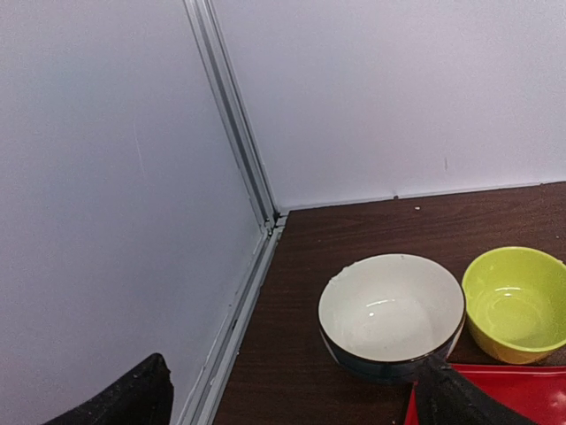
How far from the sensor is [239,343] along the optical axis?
29.1 centimetres

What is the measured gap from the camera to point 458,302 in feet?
0.63

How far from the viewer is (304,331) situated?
286 millimetres

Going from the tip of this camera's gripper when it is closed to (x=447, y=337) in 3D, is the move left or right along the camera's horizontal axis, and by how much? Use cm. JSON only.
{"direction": "right", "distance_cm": 10.2}

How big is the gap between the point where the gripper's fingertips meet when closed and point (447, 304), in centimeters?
16.8

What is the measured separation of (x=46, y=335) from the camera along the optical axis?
14.3cm

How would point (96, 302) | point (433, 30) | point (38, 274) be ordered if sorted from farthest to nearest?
point (433, 30), point (96, 302), point (38, 274)

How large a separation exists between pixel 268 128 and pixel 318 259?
0.23 metres

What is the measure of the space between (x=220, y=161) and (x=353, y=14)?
0.936 ft

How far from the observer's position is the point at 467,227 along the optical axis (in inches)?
13.64

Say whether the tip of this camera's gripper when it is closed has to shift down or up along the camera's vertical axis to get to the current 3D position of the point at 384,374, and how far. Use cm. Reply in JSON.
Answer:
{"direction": "down", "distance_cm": 4.8}

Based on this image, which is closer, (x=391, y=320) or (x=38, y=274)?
(x=38, y=274)

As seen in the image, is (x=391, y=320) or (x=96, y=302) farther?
(x=391, y=320)

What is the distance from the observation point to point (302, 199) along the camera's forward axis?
0.52 meters

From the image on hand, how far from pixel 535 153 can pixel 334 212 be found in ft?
1.20

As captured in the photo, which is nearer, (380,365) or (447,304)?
(380,365)

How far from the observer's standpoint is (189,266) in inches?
12.53

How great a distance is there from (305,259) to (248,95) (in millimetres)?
267

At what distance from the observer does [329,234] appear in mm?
417

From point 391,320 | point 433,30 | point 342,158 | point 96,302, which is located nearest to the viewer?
point 96,302

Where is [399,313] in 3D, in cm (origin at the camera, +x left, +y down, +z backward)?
(-9.7, 8.2, -24.6)

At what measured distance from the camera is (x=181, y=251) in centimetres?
30.8

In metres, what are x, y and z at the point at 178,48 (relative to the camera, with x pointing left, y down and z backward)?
(0.145, -0.223, -0.321)

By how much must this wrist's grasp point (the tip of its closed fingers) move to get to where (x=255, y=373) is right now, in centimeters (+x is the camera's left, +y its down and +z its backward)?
(3.4, 9.0, -16.2)

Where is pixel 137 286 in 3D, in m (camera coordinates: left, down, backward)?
(0.137, 0.058, -0.239)

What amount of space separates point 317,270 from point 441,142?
0.909 feet

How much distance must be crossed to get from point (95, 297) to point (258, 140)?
356 millimetres
